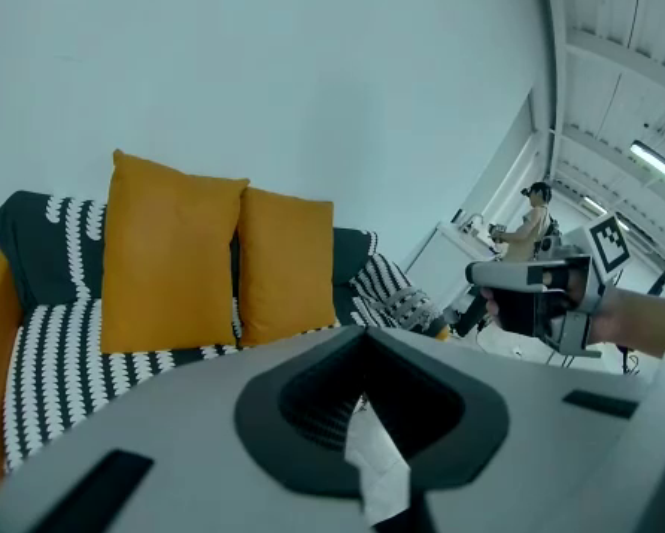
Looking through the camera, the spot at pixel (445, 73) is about 72cm away.
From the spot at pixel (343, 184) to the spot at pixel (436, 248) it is 122cm.
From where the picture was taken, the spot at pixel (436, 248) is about 178cm away.
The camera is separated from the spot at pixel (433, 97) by 79cm.
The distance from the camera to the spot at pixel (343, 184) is 91cm.
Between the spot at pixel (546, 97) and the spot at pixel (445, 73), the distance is 214cm.
